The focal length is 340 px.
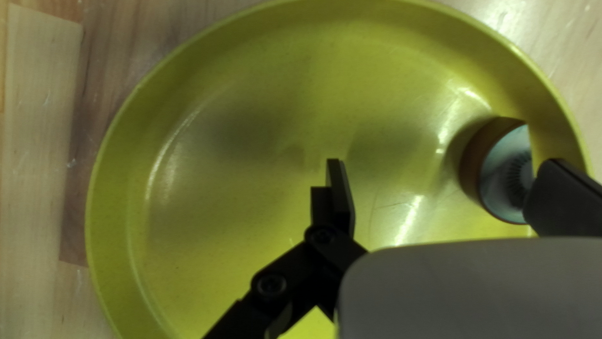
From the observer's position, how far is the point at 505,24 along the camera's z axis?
0.516 ft

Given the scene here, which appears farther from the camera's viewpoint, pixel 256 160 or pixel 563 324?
pixel 256 160

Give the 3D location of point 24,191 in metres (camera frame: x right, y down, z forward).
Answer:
(-0.154, 0.010, 0.186)

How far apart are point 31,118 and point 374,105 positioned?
0.18m

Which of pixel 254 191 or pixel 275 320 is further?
pixel 254 191

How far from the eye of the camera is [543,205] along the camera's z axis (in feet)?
0.46

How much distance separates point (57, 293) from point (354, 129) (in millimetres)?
204

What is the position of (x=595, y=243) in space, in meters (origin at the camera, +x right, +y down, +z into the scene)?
(0.069, 0.016, 0.078)

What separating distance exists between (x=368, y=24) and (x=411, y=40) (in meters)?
0.02

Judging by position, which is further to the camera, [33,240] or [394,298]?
[33,240]

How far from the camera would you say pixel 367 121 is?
0.550 ft

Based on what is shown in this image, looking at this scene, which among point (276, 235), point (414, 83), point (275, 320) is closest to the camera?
point (275, 320)

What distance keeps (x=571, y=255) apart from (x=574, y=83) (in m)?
0.13

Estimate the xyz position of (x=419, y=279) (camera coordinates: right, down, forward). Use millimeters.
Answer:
(25, 22, 70)

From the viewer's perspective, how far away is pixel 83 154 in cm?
17.9

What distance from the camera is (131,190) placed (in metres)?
0.18

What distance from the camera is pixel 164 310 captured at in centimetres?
20.2

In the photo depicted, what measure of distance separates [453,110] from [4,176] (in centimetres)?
24.2

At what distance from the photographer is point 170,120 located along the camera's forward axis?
16.5 centimetres

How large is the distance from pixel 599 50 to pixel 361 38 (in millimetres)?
115

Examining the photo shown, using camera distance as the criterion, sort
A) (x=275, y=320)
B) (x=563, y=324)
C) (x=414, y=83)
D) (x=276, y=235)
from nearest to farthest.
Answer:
(x=563, y=324), (x=275, y=320), (x=414, y=83), (x=276, y=235)

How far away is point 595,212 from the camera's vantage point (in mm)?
114

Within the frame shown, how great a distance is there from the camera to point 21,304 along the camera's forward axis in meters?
0.21
